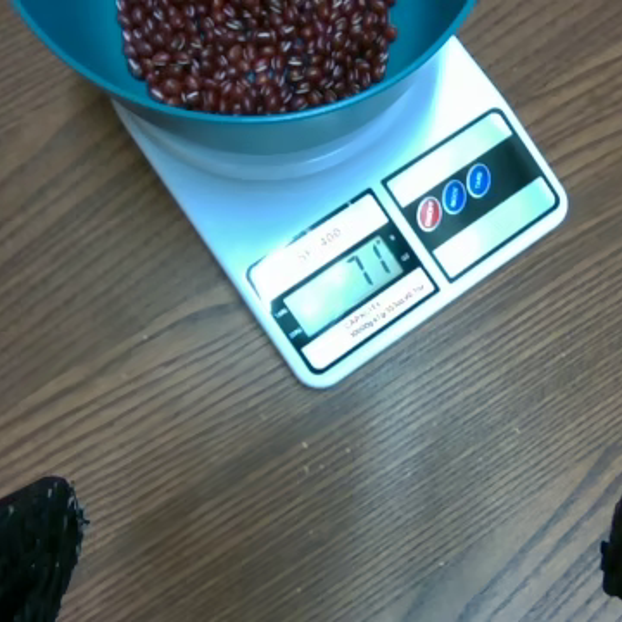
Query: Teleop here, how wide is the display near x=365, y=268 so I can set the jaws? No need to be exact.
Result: About 2 cm across.
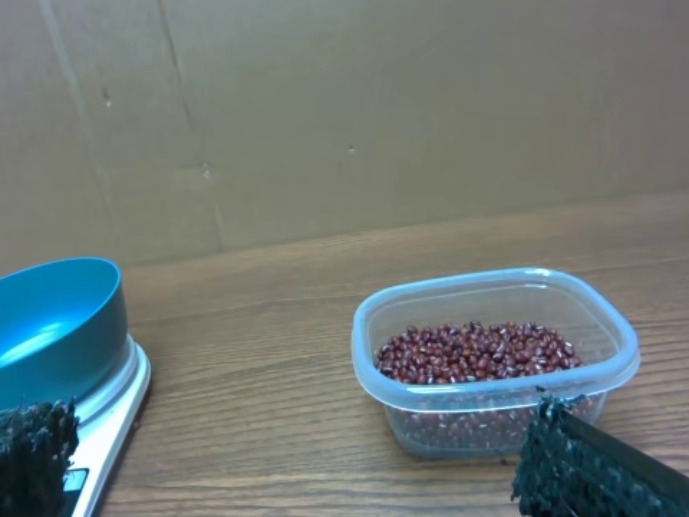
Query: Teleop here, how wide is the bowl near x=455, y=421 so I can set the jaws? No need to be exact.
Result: About 15 cm across.
